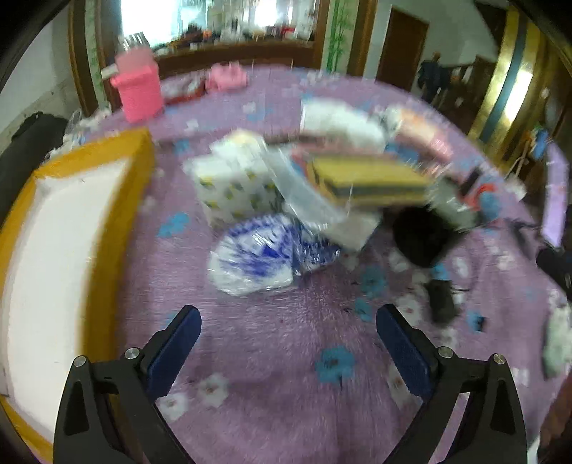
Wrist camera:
**Question:** The blue-and-white tissue pack @ [256, 259] is less than 3in from camera, true?
**Answer:** No

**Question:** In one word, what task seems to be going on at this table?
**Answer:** Tidying

**Question:** Estimate the camera's range to the spot at pixel [184, 289]. Report lengths in inches. Tell me briefly.
**Answer:** About 4.9in from the camera.

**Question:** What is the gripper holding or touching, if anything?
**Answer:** The gripper isn't holding anything; its black fingers are open and empty.

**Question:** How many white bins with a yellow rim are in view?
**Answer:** Just one

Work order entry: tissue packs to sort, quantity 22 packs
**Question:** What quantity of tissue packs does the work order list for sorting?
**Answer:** 22 packs

